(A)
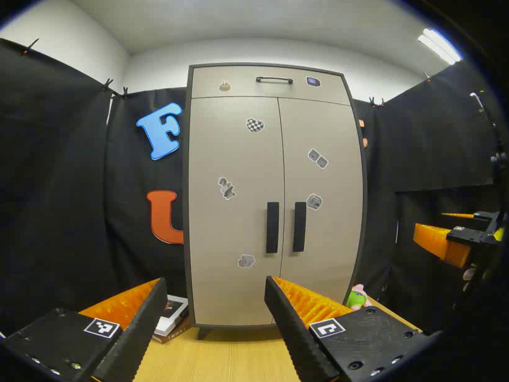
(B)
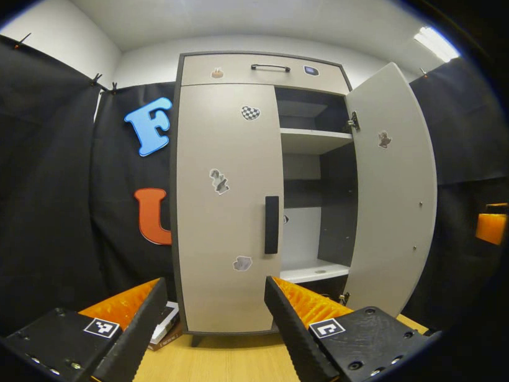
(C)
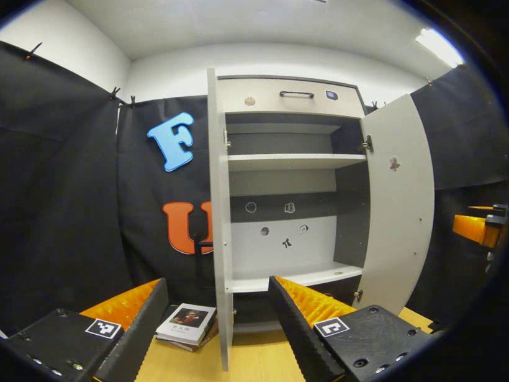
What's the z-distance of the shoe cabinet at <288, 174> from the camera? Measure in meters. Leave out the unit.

0.824

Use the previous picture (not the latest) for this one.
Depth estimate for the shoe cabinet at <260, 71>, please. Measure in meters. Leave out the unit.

0.482

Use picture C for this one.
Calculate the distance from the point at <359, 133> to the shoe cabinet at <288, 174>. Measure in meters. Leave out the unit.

0.350

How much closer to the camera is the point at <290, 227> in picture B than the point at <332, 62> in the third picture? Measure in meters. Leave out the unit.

0.707

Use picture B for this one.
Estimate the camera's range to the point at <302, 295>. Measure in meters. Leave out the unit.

0.118

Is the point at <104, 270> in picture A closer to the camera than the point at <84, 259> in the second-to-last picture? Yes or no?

No.

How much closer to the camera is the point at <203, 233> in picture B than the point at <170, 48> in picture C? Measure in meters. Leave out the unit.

0.917

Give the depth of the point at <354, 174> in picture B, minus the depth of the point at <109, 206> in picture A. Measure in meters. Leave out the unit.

-0.298

